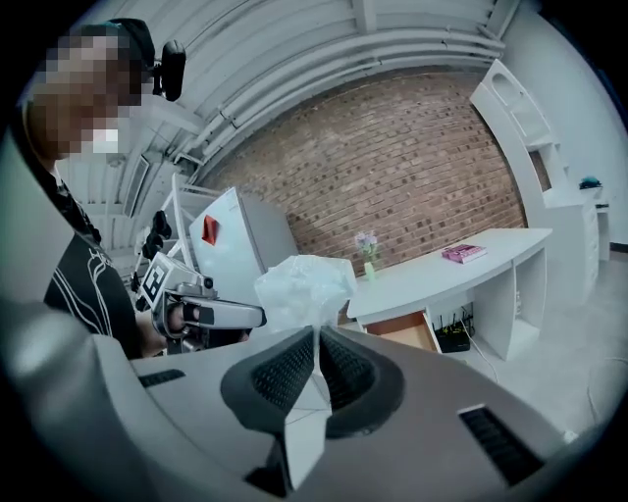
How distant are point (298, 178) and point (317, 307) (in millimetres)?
1448

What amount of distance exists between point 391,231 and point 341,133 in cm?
102.5

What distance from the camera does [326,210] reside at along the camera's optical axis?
1.29m

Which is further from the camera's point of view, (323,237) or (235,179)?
(235,179)

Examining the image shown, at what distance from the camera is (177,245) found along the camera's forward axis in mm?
927

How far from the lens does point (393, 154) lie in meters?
1.07

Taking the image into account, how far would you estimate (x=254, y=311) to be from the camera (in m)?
0.17

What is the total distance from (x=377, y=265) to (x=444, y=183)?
0.94 meters

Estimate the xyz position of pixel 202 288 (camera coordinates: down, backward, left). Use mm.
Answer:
(60, -199, 176)

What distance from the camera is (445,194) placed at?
97.4 centimetres

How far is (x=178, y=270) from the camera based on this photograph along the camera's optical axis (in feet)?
0.56

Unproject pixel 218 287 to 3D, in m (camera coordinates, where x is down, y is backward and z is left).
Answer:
(0.247, -0.881, 0.642)

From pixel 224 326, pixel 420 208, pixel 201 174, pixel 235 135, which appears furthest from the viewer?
pixel 201 174

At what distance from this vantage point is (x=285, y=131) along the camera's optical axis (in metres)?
1.34

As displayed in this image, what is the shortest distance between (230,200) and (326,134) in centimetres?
112.5

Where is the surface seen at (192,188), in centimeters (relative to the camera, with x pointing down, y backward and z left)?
(-57.4, -108.1, 111.3)

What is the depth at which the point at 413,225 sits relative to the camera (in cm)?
108.9

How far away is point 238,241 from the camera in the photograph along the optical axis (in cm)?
78.3

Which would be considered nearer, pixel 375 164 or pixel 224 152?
pixel 375 164

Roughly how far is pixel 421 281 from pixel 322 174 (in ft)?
3.82

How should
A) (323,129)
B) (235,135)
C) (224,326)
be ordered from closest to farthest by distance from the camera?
(224,326) → (323,129) → (235,135)

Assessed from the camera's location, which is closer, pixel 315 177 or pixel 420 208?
pixel 420 208

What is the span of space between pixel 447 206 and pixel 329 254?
1.14 meters
